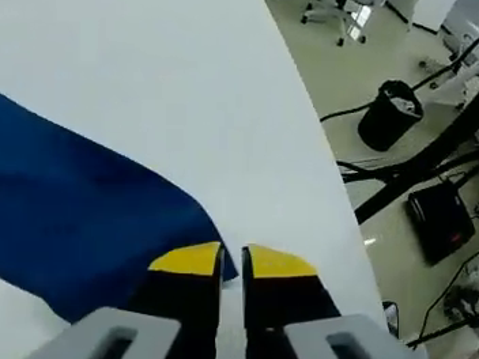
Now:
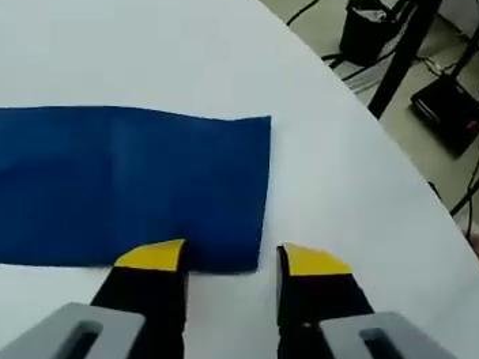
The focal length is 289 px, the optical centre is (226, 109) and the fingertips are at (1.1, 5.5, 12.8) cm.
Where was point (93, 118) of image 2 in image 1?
[96, 162]
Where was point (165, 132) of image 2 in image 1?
[148, 192]
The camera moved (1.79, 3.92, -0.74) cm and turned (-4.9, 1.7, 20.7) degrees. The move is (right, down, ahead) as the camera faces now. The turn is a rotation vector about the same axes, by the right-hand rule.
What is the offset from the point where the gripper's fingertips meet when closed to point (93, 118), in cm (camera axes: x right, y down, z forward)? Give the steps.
Match in image 1: (96, 162)
Lens distortion: too large to triangulate
Depth by eye ≈ 17.5 cm
Right of the camera ≈ -8.8 cm
Down from the camera ≈ 0.6 cm
From the fingertips = (right, down, depth) - fingertips = (-8.8, 0.6, 17.5) - (1.1, 5.5, 12.8) = (-9.9, -4.9, 4.7) cm
Would closing now pinch that exact spot? no
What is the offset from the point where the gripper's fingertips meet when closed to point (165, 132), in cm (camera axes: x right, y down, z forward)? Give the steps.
Match in image 1: (148, 192)
Lens distortion: too large to triangulate
Depth by eye ≈ 16.9 cm
Right of the camera = (x - centre x) × depth / focal length = (165 - 226) × 16.9 / 289 = -3.6 cm
Down from the camera = (y - centre y) × depth / focal length = (132 - 109) × 16.9 / 289 = 1.3 cm
From the fingertips = (right, down, depth) - fingertips = (-3.6, 1.3, 16.9) - (1.1, 5.5, 12.8) = (-4.7, -4.2, 4.1) cm
Would closing now pinch that exact spot? no
